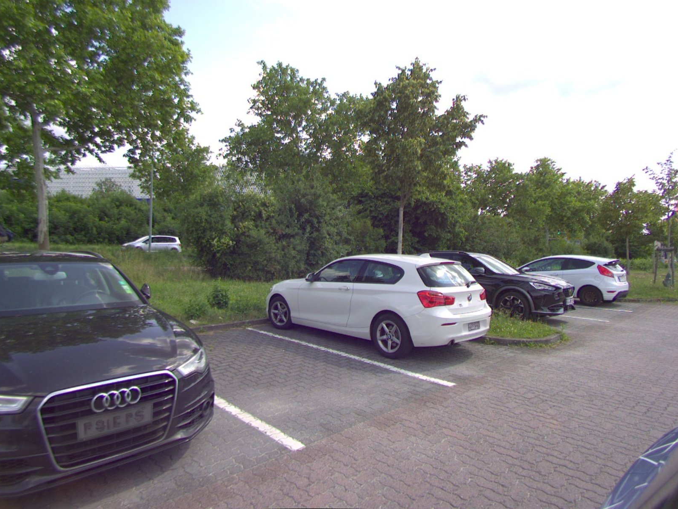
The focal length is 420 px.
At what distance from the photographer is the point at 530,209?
48685 millimetres

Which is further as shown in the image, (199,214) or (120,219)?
(120,219)

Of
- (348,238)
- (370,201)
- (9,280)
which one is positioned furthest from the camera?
(370,201)

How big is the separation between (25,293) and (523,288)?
380 inches

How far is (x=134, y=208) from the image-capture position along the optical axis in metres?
53.2

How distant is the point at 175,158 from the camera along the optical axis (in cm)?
3617

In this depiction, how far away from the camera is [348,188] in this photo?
2499 centimetres

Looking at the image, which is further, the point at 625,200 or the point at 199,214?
the point at 625,200

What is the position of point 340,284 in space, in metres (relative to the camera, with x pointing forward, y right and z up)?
(6.85, 0.01, -0.47)

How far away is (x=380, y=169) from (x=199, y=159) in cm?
3386

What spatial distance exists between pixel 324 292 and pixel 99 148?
2063cm

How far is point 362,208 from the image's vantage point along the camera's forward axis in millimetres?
21524

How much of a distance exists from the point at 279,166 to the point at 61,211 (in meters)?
29.6

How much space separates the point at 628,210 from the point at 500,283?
73.6 ft

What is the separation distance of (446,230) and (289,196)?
8181mm

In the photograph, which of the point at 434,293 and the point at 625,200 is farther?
the point at 625,200

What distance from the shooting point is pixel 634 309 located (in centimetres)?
1198

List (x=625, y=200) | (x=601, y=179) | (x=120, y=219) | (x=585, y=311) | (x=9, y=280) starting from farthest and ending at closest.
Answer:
(x=601, y=179) → (x=120, y=219) → (x=625, y=200) → (x=585, y=311) → (x=9, y=280)

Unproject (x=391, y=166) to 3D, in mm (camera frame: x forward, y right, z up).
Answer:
(9265, 1135, 1854)

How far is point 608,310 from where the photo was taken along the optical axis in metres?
11.6

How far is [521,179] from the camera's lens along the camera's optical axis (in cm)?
4785

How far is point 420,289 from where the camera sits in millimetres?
5850

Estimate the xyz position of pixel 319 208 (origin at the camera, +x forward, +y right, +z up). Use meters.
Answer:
(16.53, -0.77, 1.74)
